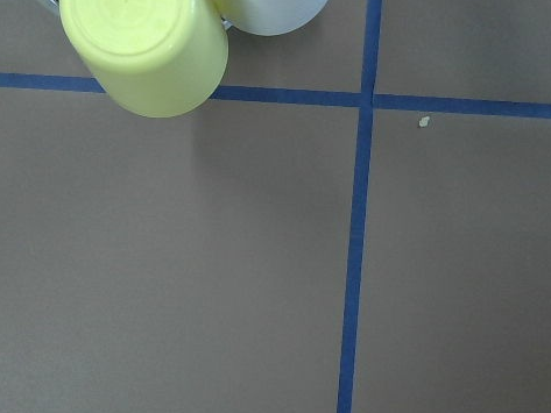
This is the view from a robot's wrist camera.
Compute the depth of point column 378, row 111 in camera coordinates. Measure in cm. 37.7 centimetres
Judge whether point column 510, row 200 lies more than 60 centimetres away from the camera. no
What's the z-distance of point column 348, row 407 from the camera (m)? 0.385 metres
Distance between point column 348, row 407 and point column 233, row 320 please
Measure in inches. 4.0 inches
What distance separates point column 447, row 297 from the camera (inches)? 15.0 inches
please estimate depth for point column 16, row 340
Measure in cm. 38.0 centimetres
